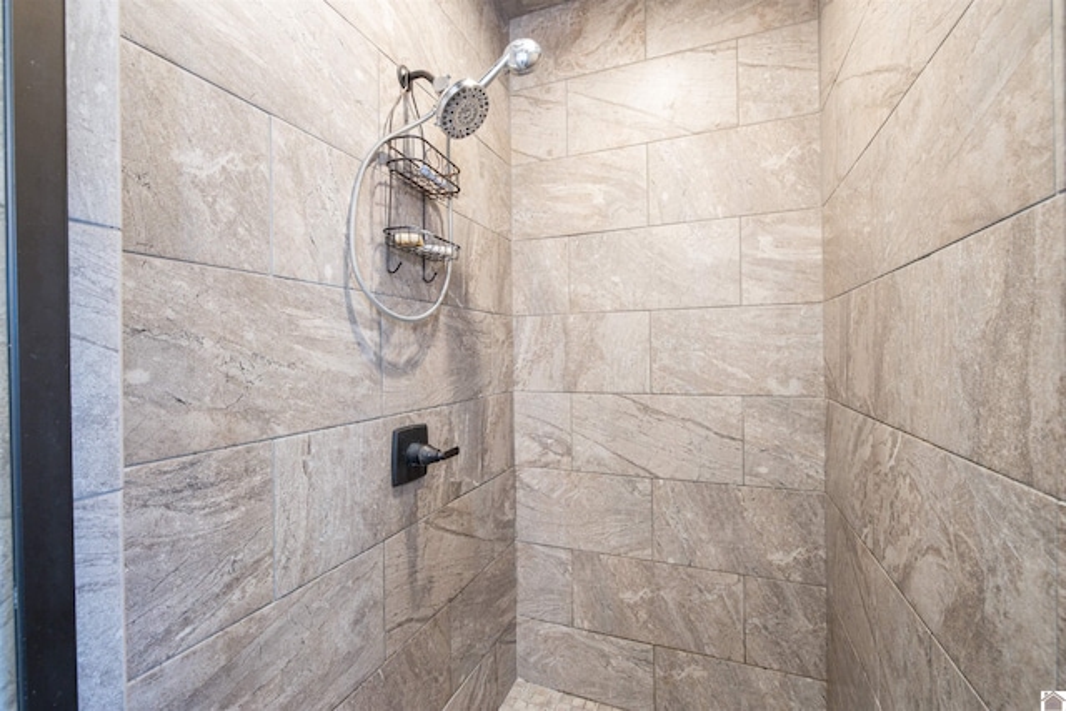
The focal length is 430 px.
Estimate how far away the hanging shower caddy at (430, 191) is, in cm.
111.5
